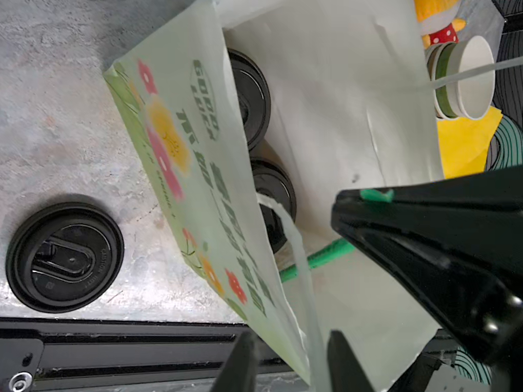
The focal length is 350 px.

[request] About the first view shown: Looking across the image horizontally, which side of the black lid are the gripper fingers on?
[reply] Right
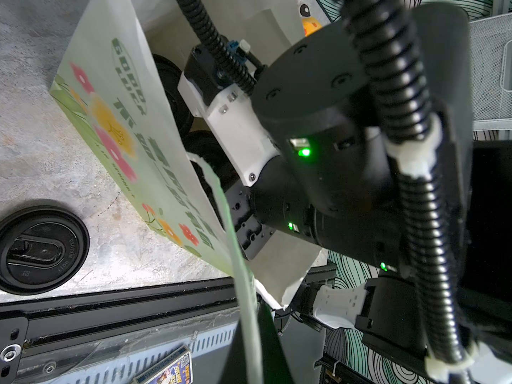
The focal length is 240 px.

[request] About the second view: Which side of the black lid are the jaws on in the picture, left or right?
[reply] Right
